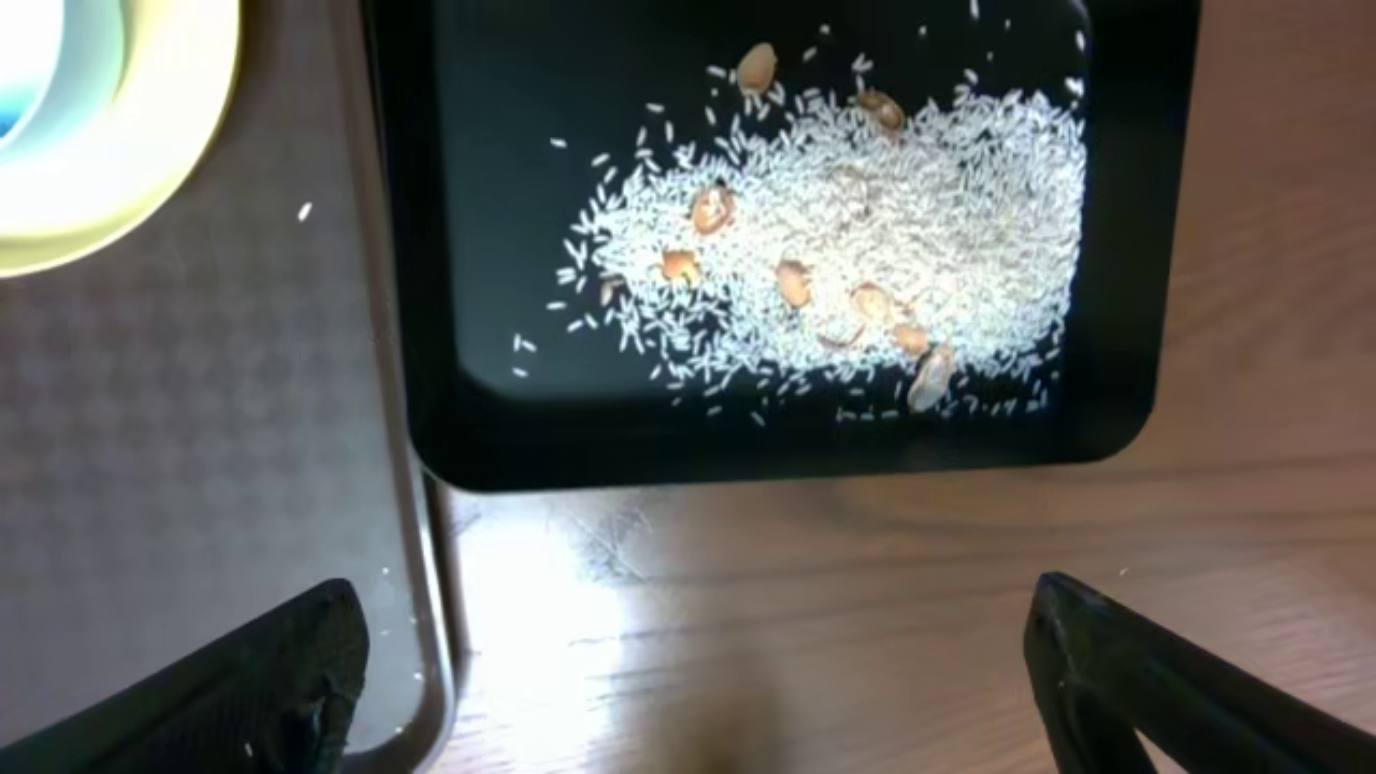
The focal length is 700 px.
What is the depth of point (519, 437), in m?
0.275
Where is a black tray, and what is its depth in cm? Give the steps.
Pixel: (504, 76)
Edge pixels: (396, 245), (1170, 245)
Apparent span = 1170 - 396 = 774 px
Physical span ~ 27.5 cm
Depth = focal length * physical span / apparent span = 700 * 27.5 / 774 = 24.9 cm
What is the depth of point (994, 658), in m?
0.327
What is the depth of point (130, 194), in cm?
23.2
